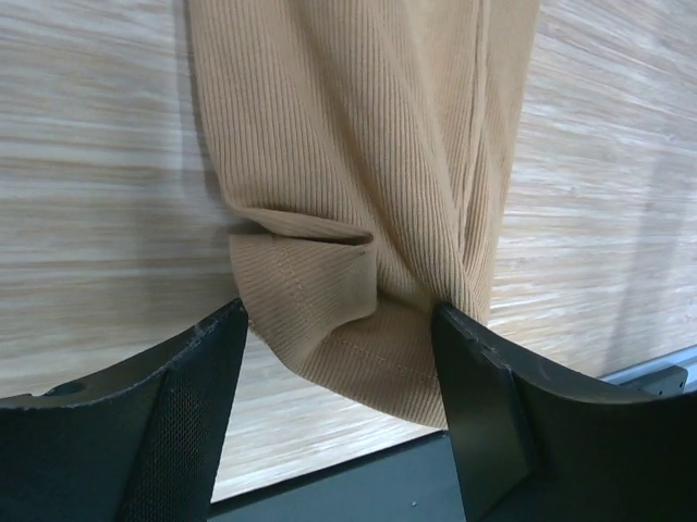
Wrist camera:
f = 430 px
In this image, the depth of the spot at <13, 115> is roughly 10.7 centimetres.
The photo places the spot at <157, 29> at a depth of 11.8 centimetres.
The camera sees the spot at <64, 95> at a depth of 11.1 centimetres.
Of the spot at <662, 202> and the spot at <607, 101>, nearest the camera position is the spot at <607, 101>.
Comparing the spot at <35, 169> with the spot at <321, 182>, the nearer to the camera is the spot at <35, 169>.
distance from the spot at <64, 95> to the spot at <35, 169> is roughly 2.1 centimetres
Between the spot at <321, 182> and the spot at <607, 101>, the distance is 18.7 centimetres.
